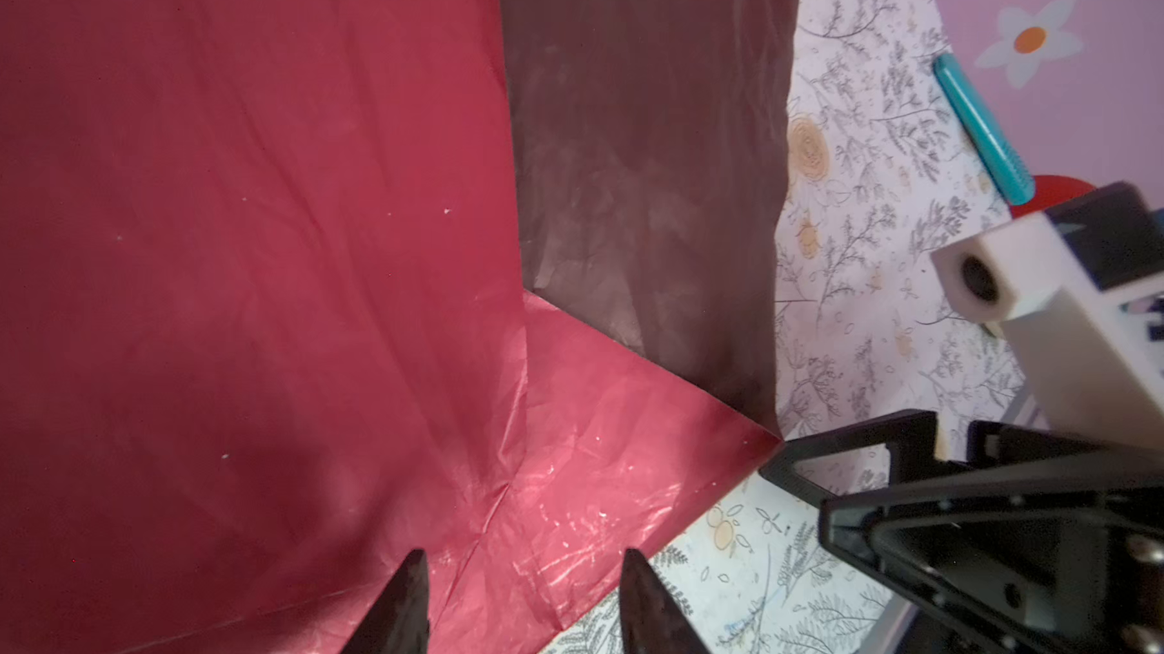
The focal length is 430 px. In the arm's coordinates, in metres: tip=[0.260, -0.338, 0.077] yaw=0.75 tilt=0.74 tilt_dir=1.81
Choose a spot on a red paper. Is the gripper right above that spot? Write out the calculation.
Red paper: at (246, 392)
Spot straight below the gripper: (448, 508)
Gap right in the picture ≈ -0.064 m
Gap up in the picture ≈ 0.037 m
Picture right, in the arm's axes = (cos(yaw), sin(yaw)) = (cos(0.75), sin(0.75)) = (0.732, 0.682)
Picture up, in the arm's axes = (-sin(yaw), cos(yaw)) = (-0.682, 0.732)
Move = gap right * picture right + gap up * picture up = -0.064 * (0.732, 0.682) + 0.037 * (-0.682, 0.732) = (-0.072, -0.017) m
Target = tip + move = (0.260, -0.338) + (-0.072, -0.017) = (0.188, -0.355) m
Distance to move = sqrt((-0.072)^2 + (-0.017)^2) = 0.074 m
Lined up (within 0.02 m)? 0.074 >= 0.02, so no
